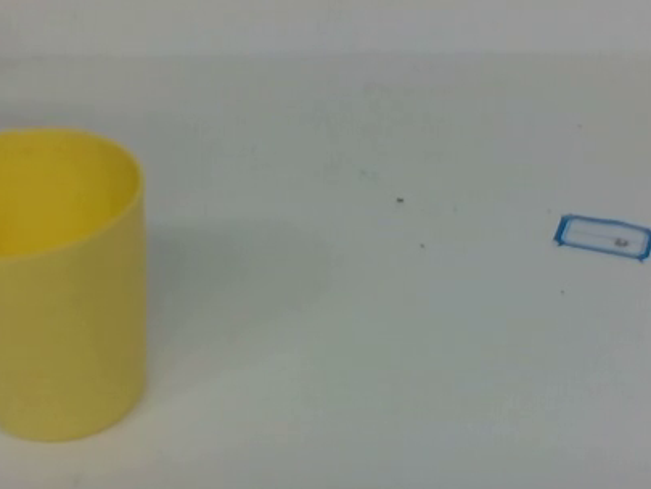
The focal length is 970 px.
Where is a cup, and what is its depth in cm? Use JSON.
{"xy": [26, 280], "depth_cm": 26.9}
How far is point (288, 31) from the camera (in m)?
0.530
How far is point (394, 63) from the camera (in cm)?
51.1
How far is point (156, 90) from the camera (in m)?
0.504
